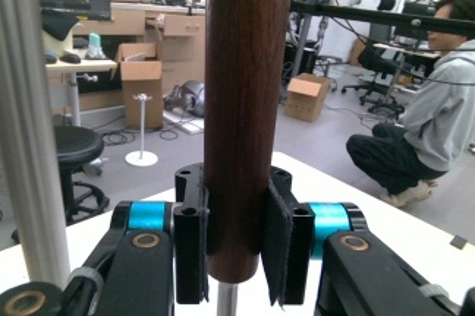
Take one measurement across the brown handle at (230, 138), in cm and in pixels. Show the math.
Real span ≈ 1.8 cm
Edges: (206, 135), (271, 143)
Span in pixels = √((271 − 206)² + (143 − 135)²) = 65 px
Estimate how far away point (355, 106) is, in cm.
378.9
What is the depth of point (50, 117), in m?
0.118
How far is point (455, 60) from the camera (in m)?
1.544
